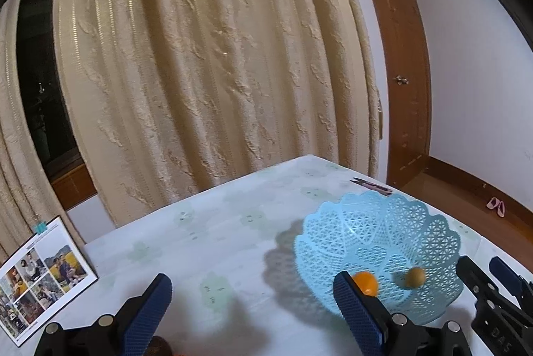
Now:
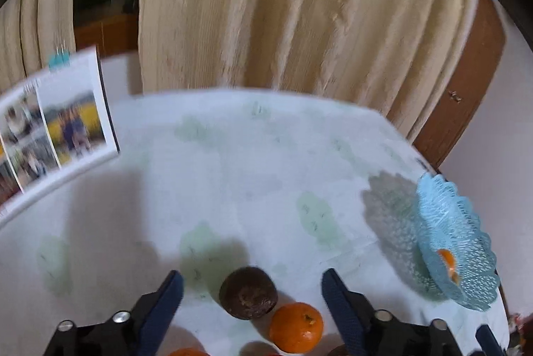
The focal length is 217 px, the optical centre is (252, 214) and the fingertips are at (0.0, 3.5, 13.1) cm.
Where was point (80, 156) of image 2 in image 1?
[75, 285]
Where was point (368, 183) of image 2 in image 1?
[275, 242]
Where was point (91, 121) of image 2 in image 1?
[74, 264]
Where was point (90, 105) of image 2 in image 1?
[70, 254]
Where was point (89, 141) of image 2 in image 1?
[78, 276]
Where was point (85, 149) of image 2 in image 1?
[77, 281]
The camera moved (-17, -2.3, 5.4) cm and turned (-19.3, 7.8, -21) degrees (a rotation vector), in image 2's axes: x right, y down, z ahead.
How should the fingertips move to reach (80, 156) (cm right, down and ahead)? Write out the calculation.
Same point in image 1: (75, 285)
Lens distortion: too large to triangulate
Estimated depth ≈ 19.3 cm
Right of the camera ≈ -20.6 cm
Down from the camera ≈ -7.0 cm
Offset = (right, down, depth) - fingertips = (-20.6, -7.0, 19.3) - (0.0, 3.5, 13.1) = (-20.6, -10.5, 6.2) cm
Between the fingers? no
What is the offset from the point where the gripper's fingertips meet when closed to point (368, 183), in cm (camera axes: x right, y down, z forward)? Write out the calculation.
Same point in image 1: (275, 242)
Lens distortion: too large to triangulate
Estimated depth ≈ 27.3 cm
Right of the camera ≈ 16.4 cm
Down from the camera ≈ -4.4 cm
Offset = (right, down, depth) - fingertips = (16.4, -4.4, 27.3) - (0.0, 3.5, 13.1) = (16.4, -7.9, 14.2) cm
Between the fingers? no
